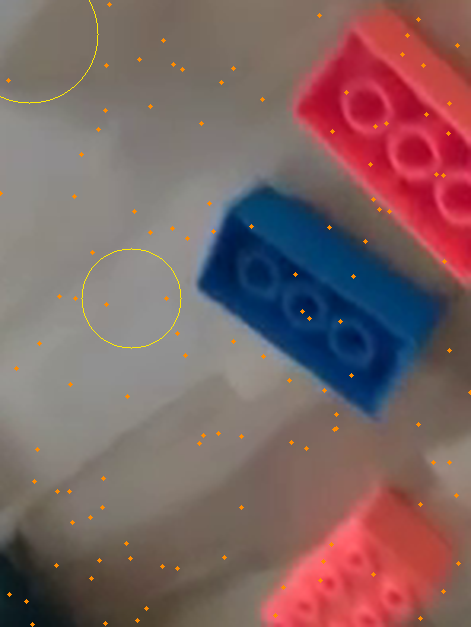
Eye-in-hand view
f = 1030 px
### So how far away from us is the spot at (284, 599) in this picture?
about 0.351 metres

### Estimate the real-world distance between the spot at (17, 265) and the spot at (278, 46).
about 0.149 metres

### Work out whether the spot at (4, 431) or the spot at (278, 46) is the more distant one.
the spot at (4, 431)

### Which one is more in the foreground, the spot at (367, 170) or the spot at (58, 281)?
the spot at (367, 170)

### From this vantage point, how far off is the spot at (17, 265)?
about 0.385 metres

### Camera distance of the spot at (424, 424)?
about 0.311 metres

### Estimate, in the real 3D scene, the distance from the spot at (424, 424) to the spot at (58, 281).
about 0.142 metres

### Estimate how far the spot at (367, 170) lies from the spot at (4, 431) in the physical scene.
about 0.229 metres

